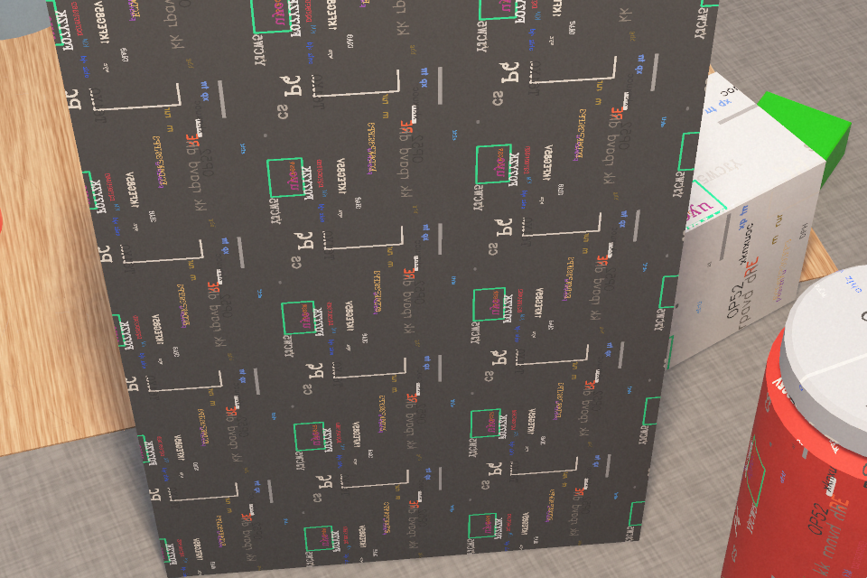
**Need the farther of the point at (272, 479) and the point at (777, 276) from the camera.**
the point at (777, 276)

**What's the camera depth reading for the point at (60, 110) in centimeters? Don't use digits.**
eighty-three centimetres

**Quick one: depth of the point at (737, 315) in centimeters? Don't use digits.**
seventy-two centimetres

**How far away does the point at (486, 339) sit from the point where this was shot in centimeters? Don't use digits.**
fifty-six centimetres

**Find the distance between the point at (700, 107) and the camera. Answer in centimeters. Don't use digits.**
fifty centimetres

